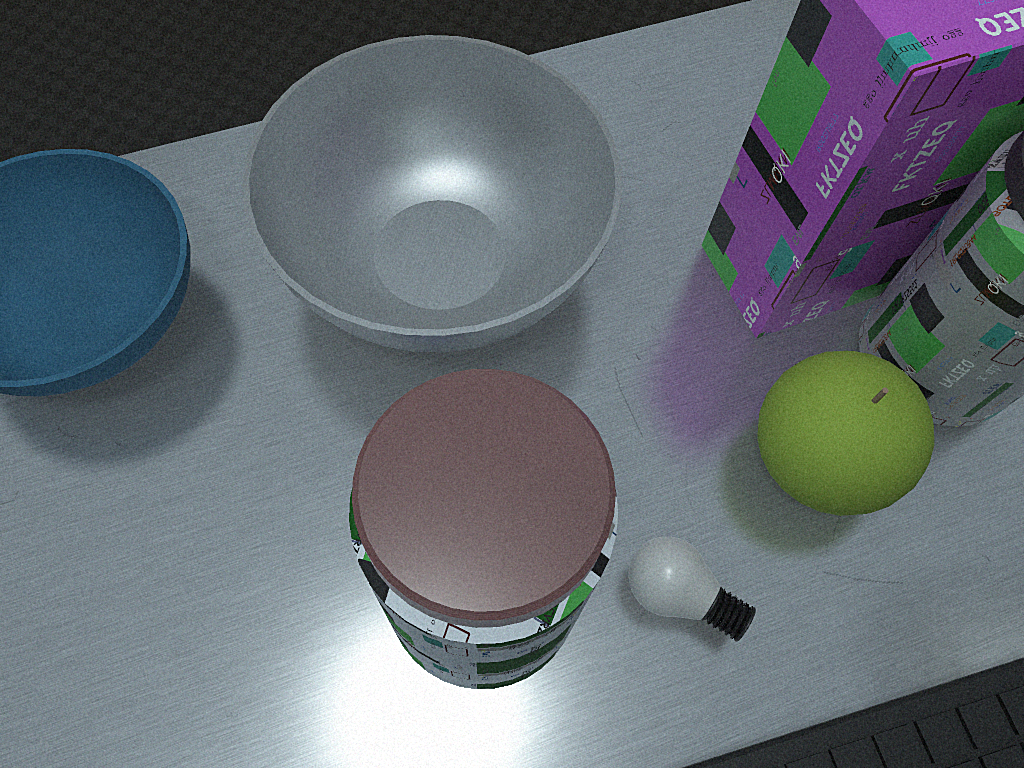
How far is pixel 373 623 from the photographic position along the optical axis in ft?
1.197

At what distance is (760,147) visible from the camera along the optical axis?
14.64 inches

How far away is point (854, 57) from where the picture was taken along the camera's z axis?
11.73 inches

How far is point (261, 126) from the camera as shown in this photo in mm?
393

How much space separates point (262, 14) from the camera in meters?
1.707

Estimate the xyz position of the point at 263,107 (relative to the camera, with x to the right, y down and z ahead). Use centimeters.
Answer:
(-47.0, -52.3, 160.1)

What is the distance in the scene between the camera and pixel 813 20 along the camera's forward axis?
312 millimetres

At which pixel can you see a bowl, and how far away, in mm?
[432,191], 460 mm

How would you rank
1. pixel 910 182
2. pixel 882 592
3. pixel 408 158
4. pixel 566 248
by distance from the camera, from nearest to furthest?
pixel 910 182 < pixel 882 592 < pixel 566 248 < pixel 408 158

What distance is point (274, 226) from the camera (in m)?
0.398

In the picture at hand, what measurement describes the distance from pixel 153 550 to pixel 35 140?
146.8 centimetres

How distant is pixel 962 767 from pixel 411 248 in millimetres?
338

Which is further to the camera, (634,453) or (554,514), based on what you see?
(634,453)

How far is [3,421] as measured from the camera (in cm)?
39.9

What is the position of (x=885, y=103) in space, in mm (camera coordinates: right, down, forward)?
(128, -96, 291)

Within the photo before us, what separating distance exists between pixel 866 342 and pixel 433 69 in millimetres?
258

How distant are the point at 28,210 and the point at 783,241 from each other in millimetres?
367

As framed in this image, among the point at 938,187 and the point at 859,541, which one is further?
the point at 859,541
